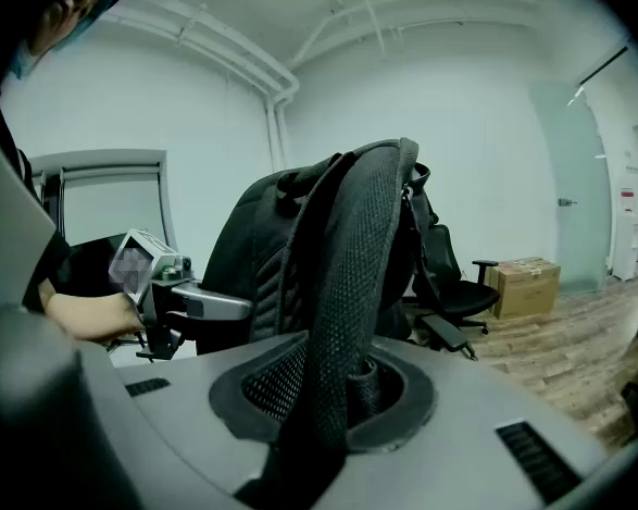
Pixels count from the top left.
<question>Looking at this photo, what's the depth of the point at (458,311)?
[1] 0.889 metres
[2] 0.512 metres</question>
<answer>1</answer>
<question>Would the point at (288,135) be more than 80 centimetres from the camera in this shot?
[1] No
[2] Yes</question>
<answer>2</answer>
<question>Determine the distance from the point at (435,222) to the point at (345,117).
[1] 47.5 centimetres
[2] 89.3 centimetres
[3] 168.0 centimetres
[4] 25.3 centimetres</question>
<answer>3</answer>
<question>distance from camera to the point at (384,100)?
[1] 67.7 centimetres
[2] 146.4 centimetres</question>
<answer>2</answer>
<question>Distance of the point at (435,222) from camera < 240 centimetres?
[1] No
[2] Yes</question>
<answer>2</answer>
